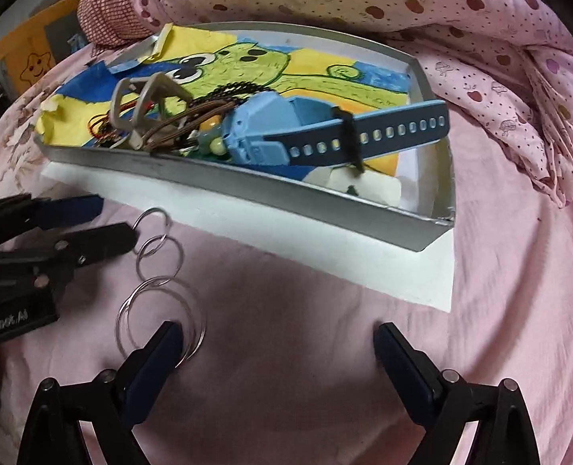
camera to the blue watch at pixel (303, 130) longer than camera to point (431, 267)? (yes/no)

No.

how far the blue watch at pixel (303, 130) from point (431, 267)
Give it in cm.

10.1 cm.

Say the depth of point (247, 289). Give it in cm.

11.2 cm.

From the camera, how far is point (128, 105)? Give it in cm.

18.4 cm.

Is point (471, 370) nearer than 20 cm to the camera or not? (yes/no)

Yes.

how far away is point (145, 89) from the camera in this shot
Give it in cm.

9.9 cm.

